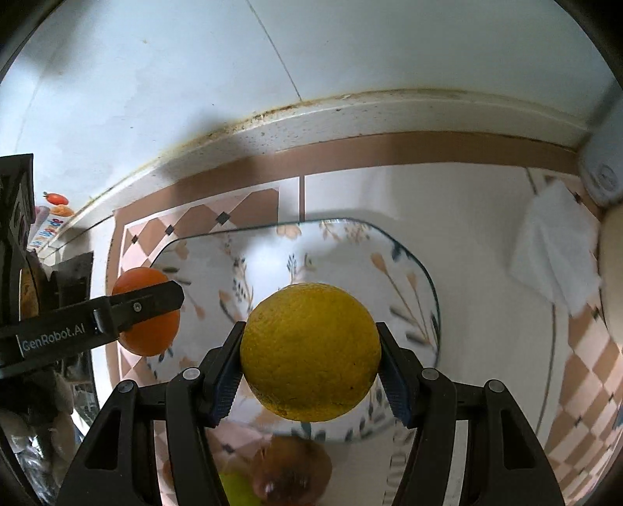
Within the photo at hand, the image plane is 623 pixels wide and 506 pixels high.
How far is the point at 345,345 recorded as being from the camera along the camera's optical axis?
0.253ft

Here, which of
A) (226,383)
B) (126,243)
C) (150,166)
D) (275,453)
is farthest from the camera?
(126,243)

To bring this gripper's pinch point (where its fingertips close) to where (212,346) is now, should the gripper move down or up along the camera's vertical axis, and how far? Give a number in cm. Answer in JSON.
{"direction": "down", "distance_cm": 3.9}

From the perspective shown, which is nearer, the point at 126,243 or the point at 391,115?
the point at 391,115

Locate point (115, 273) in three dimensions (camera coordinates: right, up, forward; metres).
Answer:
(-0.300, -0.013, 0.283)

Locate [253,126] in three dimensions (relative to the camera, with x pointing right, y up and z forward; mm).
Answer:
(-51, 125, 187)

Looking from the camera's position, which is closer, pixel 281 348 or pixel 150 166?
pixel 281 348

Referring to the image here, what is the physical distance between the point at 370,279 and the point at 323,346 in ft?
0.33

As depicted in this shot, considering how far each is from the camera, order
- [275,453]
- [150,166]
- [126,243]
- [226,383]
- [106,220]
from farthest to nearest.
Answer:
[106,220] → [126,243] → [150,166] → [275,453] → [226,383]

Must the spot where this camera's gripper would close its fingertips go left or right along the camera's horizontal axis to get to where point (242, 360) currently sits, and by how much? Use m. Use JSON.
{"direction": "left", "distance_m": 0.027}

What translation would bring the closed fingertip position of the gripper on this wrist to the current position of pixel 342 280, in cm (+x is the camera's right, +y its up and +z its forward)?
(2.3, 2.5, 4.7)

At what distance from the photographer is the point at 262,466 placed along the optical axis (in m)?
0.12

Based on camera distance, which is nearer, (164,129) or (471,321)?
(471,321)

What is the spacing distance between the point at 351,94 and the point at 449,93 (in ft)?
0.28

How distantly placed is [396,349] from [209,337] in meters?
0.18

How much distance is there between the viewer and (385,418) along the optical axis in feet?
0.44

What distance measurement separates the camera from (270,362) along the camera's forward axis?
77 millimetres

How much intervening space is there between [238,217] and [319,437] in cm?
20.4

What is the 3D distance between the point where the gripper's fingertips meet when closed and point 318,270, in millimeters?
63

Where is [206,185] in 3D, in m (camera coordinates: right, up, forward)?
(-0.118, 0.090, 0.247)

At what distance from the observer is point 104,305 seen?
76mm

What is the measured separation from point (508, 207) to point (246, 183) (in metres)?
0.25

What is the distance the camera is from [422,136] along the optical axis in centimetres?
18.4

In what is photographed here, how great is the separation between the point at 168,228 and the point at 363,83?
262mm

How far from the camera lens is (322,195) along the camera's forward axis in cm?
20.3

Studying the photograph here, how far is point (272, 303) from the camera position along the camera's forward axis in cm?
8.9

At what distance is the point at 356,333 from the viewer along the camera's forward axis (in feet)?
0.26
